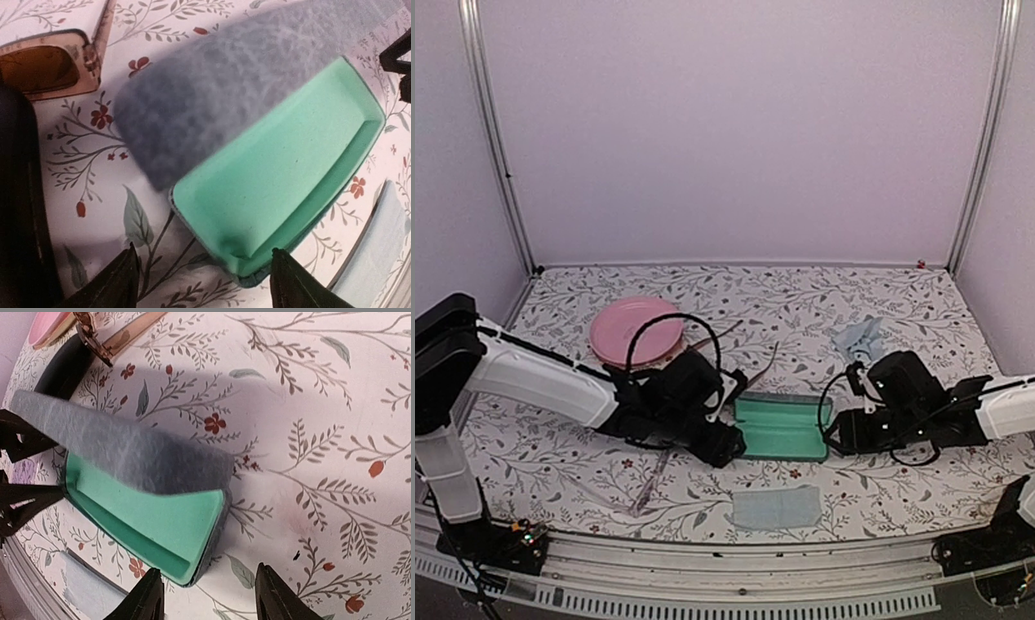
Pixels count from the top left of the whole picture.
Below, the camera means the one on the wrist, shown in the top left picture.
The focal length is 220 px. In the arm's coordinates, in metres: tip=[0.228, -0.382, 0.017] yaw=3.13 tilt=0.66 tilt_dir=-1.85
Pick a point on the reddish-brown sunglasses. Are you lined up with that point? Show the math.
Reddish-brown sunglasses: pixel (45, 64)
Spot straight below the gripper: (199, 254)
Offset right in the image ≈ -0.079 m
Offset up in the image ≈ 0.088 m
Image right, in the arm's axes = (cos(yaw), sin(yaw)) = (cos(3.13), sin(3.13)) = (-1.000, 0.012)
Image up, in the arm's axes = (-sin(yaw), cos(yaw)) = (-0.012, -1.000)
Move = offset right × image right + offset up × image up = -0.079 × (-1.000, 0.012) + 0.088 × (-0.012, -1.000) = (0.078, -0.089) m
New position = tip + move = (0.228, -0.382) + (0.078, -0.089) = (0.306, -0.471) m
Distance to move = √(0.078² + (-0.089)²) = 0.118 m
Lined up (within 0.02 m)? 0.118 ≥ 0.02, so no
